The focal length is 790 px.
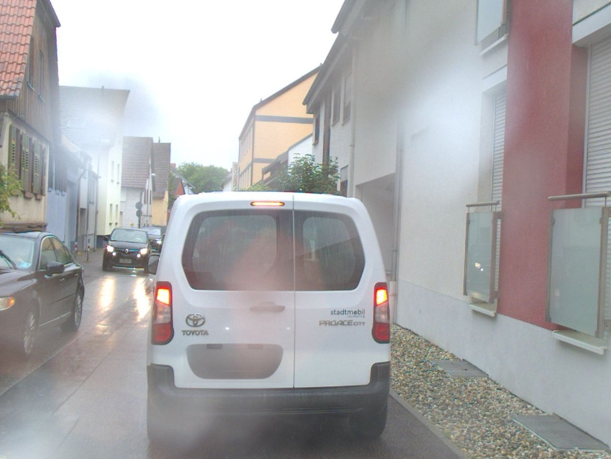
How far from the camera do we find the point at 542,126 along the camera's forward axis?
7.60 metres

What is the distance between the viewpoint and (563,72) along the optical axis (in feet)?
23.2

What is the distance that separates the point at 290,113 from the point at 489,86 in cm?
4558

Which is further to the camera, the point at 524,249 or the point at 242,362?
the point at 524,249

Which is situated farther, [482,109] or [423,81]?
[423,81]

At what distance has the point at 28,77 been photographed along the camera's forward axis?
2251cm

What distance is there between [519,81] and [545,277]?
2.08 metres

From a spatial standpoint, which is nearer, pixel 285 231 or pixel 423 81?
pixel 285 231

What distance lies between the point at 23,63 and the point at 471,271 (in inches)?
559

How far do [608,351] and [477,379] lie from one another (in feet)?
8.47

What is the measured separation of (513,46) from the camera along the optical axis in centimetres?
840

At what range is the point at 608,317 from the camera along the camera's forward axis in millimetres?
5878

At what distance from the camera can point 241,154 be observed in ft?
240

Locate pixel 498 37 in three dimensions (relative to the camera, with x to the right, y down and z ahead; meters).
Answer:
(2.30, -2.18, 9.41)

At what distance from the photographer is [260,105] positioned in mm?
54258

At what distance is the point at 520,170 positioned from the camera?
318 inches

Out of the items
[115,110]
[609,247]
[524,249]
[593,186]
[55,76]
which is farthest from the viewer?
[115,110]

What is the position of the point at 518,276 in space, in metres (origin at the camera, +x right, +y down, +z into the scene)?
(2.16, 0.46, 8.02)

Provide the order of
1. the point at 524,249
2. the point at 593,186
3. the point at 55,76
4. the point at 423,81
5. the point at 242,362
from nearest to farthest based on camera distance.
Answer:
the point at 242,362, the point at 593,186, the point at 524,249, the point at 423,81, the point at 55,76

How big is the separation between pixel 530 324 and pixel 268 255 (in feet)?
10.9

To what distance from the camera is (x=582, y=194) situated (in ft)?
21.0

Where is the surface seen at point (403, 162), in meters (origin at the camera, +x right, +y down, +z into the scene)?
(1.73, -1.11, 13.89)

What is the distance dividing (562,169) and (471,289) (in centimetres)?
273
